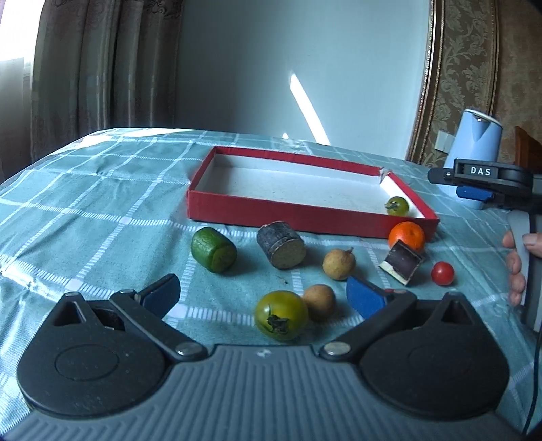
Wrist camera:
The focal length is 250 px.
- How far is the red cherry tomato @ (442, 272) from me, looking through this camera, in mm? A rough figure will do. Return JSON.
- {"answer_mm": 209}
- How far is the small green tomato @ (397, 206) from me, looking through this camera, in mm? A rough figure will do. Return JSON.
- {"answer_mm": 306}
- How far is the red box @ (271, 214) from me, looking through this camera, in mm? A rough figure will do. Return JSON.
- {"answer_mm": 257}
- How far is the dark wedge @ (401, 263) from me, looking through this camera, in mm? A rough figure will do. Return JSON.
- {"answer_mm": 207}
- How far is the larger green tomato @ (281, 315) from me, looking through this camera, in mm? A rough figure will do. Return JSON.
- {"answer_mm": 141}
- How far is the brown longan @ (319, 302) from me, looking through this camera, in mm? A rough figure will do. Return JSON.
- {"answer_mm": 167}
